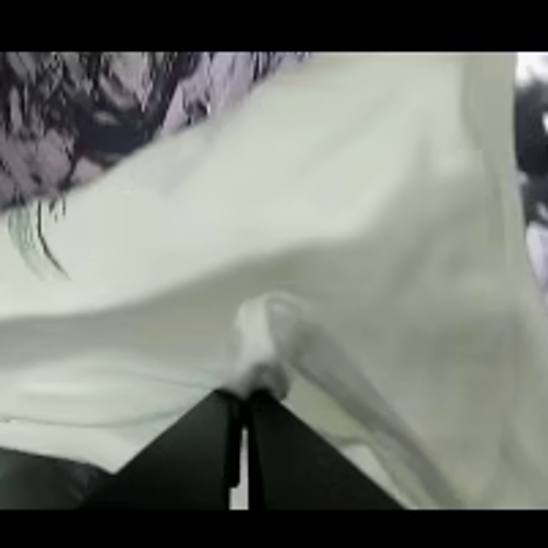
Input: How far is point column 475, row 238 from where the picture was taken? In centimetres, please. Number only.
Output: 22.4
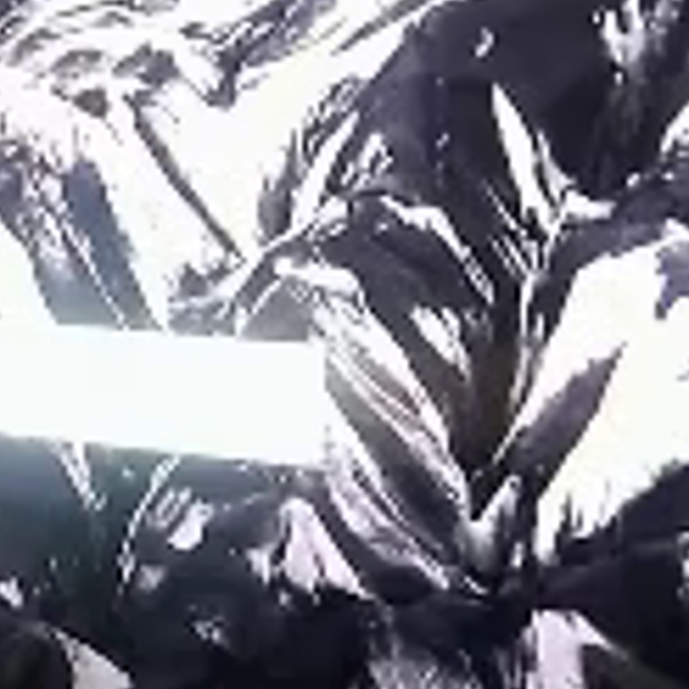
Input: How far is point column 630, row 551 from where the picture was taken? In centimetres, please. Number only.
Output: 31.9
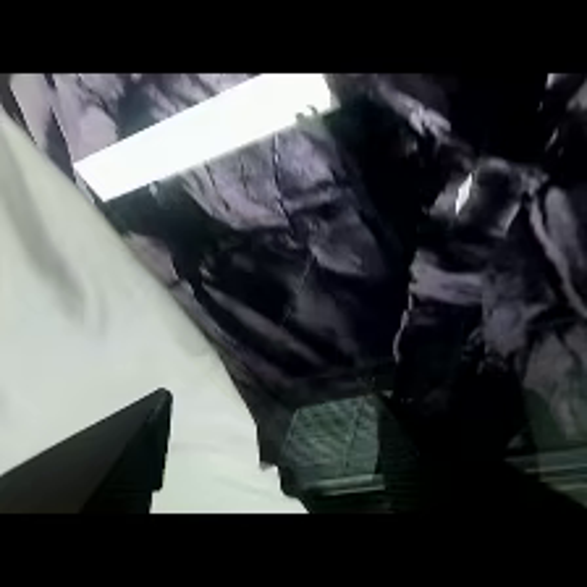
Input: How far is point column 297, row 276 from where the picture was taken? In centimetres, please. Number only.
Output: 28.3
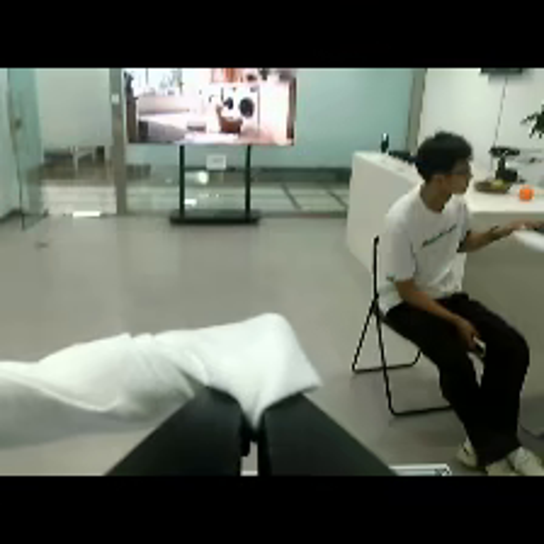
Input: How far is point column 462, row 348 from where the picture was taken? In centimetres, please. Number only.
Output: 181.6
